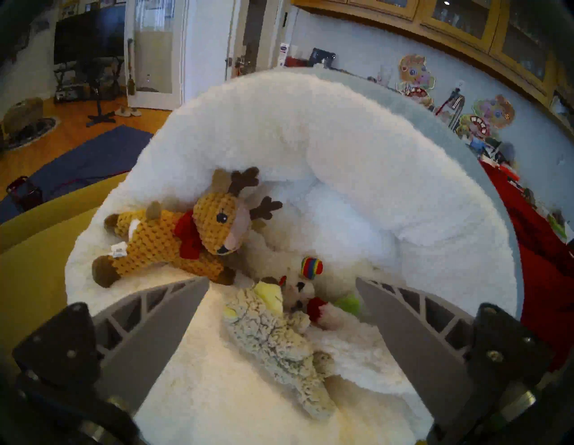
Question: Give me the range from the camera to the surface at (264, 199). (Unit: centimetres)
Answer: about 27.8 centimeters

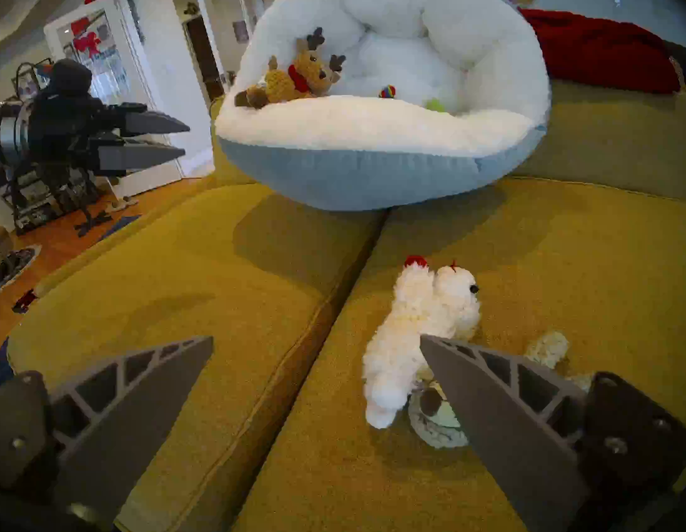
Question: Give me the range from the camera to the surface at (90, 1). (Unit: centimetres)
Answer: about 207.2 centimeters

